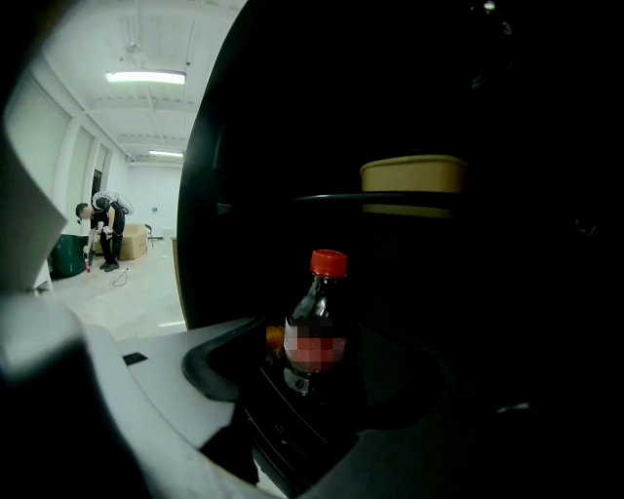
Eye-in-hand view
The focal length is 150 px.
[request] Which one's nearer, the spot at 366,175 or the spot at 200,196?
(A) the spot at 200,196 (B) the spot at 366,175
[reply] (B) the spot at 366,175
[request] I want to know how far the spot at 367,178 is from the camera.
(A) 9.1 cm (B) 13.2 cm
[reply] (B) 13.2 cm
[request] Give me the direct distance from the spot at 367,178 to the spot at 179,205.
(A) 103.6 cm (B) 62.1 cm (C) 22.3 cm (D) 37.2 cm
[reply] (C) 22.3 cm
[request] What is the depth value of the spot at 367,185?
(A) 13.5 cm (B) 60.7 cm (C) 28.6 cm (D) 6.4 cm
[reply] (A) 13.5 cm
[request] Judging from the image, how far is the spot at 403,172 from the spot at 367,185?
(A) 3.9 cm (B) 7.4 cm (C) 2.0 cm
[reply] (A) 3.9 cm
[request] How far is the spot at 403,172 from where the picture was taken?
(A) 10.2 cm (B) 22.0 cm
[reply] (A) 10.2 cm
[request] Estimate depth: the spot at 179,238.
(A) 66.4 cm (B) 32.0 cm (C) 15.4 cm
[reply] (C) 15.4 cm
